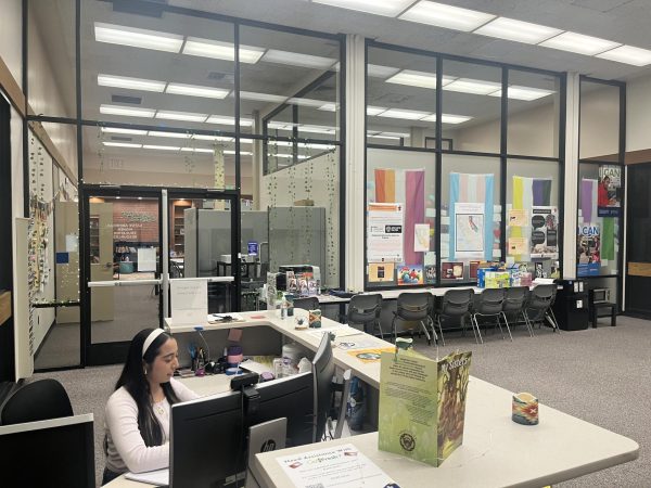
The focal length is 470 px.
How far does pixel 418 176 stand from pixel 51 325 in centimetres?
598

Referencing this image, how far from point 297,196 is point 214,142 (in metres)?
1.56

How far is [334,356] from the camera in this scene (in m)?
2.43

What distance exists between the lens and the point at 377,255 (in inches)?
271

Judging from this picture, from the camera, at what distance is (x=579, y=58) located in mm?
7266

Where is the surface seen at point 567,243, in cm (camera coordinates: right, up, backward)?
(419, 1, -816)

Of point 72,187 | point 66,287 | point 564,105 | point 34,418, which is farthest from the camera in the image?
point 564,105

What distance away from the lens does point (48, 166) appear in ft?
19.7

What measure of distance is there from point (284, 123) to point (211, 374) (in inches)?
215

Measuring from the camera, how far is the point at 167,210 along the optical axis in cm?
565

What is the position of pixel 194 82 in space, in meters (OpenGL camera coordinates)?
(-2.07, 2.55, -7.48)

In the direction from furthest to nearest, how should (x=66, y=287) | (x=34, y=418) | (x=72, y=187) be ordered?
(x=72, y=187)
(x=66, y=287)
(x=34, y=418)

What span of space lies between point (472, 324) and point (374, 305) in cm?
206

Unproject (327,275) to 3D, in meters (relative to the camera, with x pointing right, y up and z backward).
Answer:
(0.02, -0.46, -6.83)

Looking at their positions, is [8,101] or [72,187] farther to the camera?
[72,187]

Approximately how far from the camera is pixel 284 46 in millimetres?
6531

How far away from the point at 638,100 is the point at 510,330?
185 inches

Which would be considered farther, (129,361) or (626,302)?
(626,302)

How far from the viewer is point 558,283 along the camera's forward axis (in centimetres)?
767

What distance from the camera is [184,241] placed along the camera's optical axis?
6812mm

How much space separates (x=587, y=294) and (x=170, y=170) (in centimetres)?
695

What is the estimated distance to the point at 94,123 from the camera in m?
5.34

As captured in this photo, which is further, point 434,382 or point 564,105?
point 564,105
